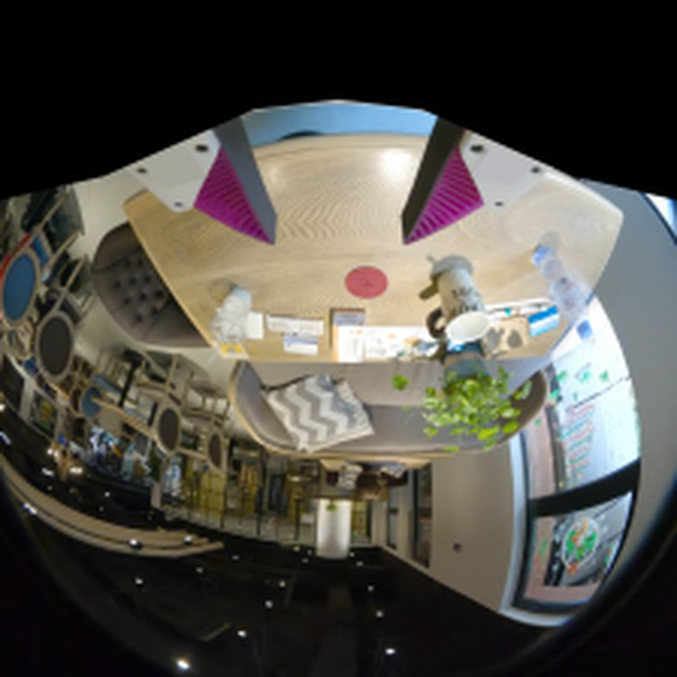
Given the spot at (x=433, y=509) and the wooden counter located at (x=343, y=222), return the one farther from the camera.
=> Of the spot at (x=433, y=509) and the wooden counter located at (x=343, y=222), the more distant from the viewpoint is the spot at (x=433, y=509).
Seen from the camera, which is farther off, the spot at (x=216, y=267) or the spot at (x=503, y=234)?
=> Between the spot at (x=503, y=234) and the spot at (x=216, y=267), the one that lies farther from the camera is the spot at (x=216, y=267).
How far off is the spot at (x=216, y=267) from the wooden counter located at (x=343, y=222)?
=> The straight-line distance between the wooden counter located at (x=343, y=222) and the spot at (x=216, y=267) is 29.6 cm.
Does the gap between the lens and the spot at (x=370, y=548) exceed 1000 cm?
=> no
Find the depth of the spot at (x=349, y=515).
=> Seen from the camera, the spot at (x=349, y=515) lies at a depth of 436.0 cm.
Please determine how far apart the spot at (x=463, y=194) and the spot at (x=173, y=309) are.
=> From the spot at (x=463, y=194) to the spot at (x=173, y=309) it is 111.4 cm.
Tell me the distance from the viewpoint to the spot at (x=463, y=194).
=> Along the camera's viewing axis, the spot at (x=463, y=194) is 8.8 cm out.
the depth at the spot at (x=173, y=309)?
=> From the look of it, the spot at (x=173, y=309) is 93.2 cm from the camera.
